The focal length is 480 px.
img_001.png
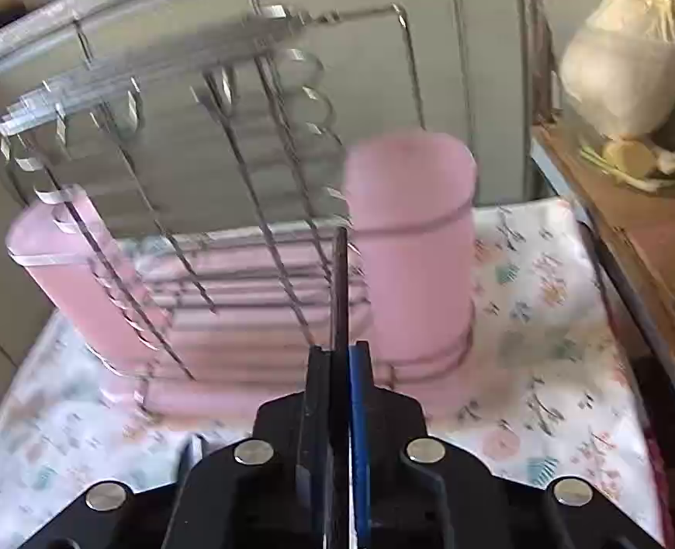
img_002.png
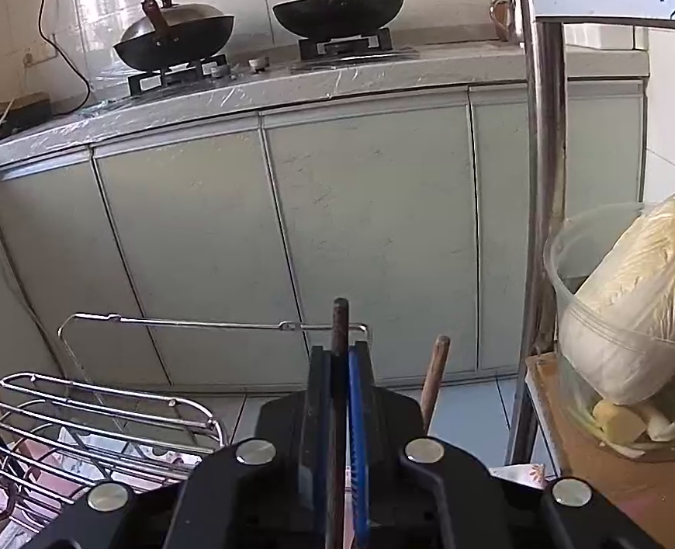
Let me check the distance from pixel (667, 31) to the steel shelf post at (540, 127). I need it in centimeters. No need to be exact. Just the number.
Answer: 57
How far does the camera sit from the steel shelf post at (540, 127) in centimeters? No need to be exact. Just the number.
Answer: 39
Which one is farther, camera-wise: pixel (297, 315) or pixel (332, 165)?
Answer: pixel (297, 315)
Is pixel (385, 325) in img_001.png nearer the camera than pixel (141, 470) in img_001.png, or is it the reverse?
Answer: pixel (385, 325) in img_001.png
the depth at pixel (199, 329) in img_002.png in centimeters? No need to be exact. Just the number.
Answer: 111
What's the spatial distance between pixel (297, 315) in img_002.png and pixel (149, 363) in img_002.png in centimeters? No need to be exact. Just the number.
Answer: 45
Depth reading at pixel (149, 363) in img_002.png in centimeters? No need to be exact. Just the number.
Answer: 119
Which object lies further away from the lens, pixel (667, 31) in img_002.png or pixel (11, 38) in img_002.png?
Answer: pixel (11, 38) in img_002.png
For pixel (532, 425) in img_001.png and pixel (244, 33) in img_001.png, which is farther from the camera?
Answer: pixel (532, 425) in img_001.png
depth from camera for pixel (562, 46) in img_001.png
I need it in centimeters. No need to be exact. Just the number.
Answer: 36
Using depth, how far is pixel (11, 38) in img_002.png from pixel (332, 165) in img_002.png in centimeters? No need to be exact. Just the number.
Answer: 141
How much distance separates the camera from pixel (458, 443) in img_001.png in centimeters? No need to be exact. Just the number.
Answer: 28
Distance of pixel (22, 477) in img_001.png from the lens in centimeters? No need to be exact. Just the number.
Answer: 30
